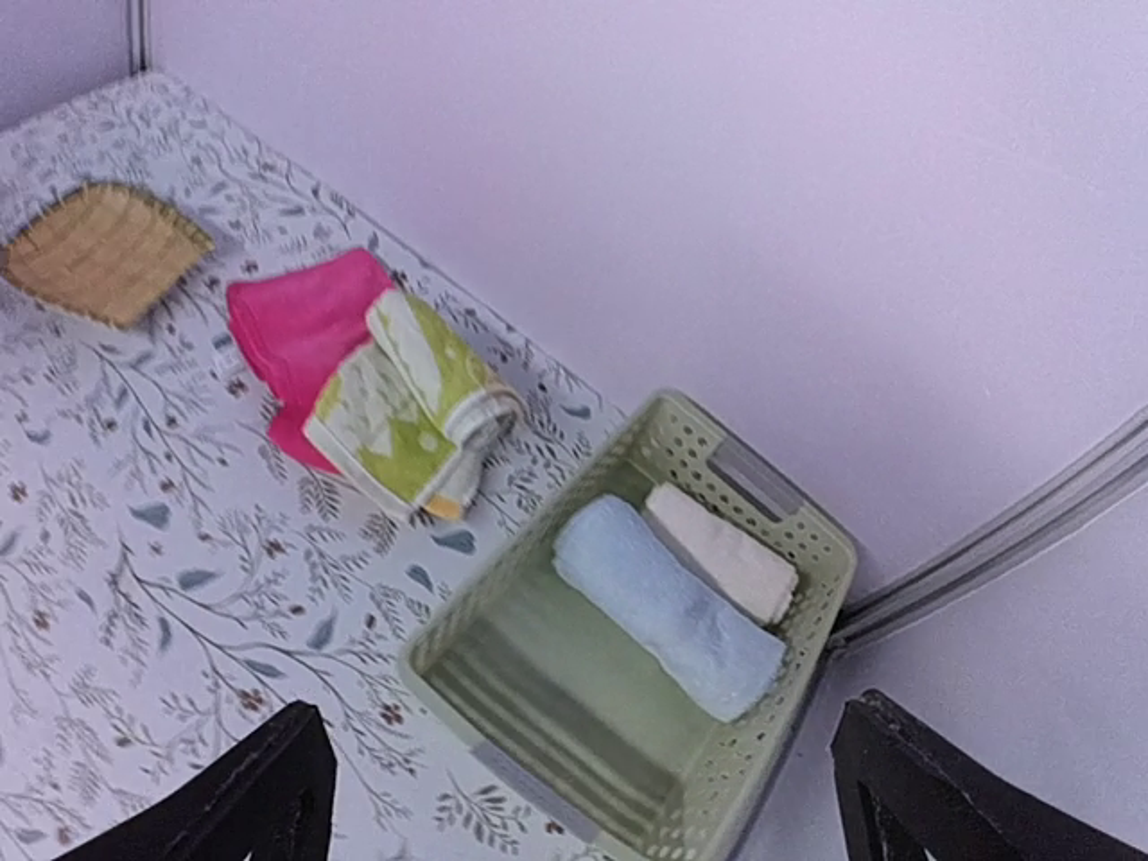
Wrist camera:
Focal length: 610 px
**Compared with the basket at <551, 695>, is the pink towel at <296, 323> down or up in the picture?
1: down 2: up**
2

**Up or down in the image: which way must the pink towel at <296, 323> move to reach the light blue towel at <714, 653>?
1: down 2: up**
1

**For the pink towel at <296, 323>, the stationary target, which direction must the basket at <551, 695> be moved horizontally in the image?
1: left 2: right**
1

**The light blue towel at <714, 653> is fixed in place; which horizontal direction should the pink towel at <296, 323> be shifted to reach it?
1: right 2: left**
1

